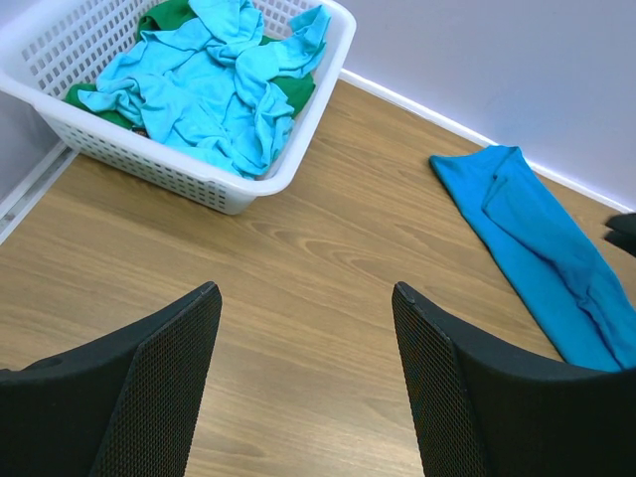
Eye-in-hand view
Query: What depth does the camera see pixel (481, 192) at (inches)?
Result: 22.6
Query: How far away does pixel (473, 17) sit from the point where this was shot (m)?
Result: 0.520
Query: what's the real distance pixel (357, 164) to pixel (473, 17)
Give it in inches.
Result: 10.0
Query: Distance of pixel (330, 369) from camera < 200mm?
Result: nope
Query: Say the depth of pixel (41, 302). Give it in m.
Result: 0.323
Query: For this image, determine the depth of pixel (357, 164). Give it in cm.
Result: 52.6
